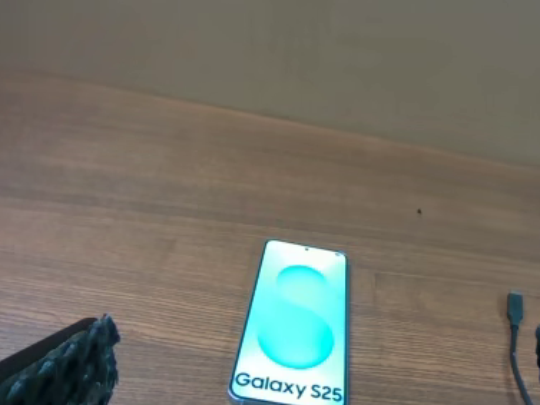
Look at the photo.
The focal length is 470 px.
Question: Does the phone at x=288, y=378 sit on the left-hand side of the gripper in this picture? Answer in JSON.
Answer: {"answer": true}

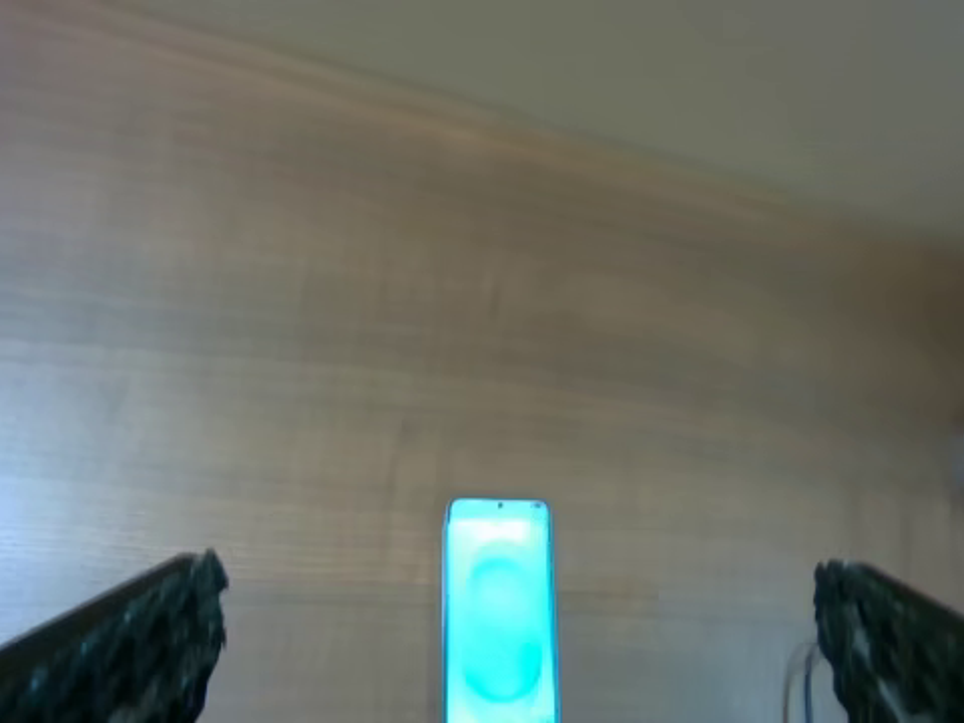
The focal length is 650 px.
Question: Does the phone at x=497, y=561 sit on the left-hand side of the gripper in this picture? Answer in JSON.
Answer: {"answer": true}

